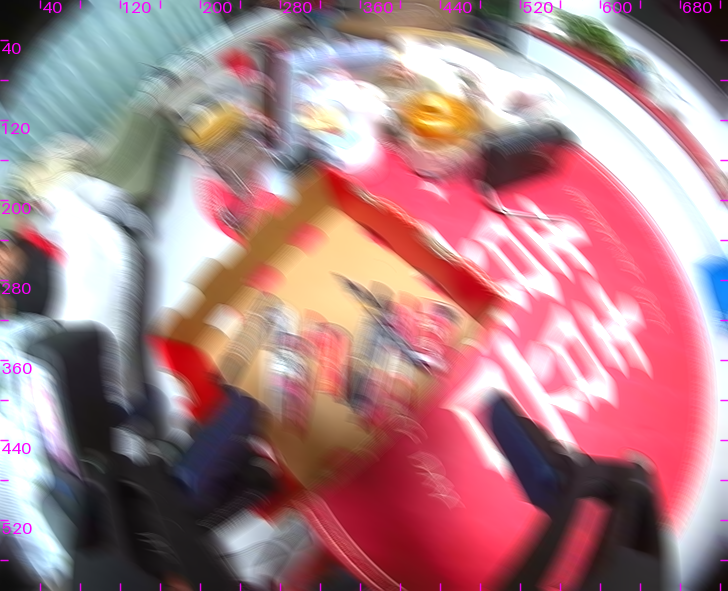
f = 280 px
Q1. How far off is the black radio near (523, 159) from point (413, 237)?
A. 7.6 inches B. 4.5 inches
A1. A

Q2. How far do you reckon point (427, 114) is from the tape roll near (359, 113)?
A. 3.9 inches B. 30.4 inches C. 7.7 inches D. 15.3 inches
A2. A

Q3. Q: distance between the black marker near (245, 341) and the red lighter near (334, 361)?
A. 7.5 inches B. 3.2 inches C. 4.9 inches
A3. C

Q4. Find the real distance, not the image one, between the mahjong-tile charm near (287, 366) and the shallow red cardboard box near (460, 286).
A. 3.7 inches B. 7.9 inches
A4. B

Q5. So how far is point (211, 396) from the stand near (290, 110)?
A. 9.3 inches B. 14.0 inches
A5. B

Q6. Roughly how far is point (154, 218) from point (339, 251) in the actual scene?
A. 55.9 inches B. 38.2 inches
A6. A

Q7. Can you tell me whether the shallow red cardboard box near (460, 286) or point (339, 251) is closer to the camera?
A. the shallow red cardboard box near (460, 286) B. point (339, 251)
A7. A

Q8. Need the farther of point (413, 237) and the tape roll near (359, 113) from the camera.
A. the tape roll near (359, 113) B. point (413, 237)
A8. A

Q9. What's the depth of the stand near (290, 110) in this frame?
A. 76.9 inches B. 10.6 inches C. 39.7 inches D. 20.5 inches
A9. B

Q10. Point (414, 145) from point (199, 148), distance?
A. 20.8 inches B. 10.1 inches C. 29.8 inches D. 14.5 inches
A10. D

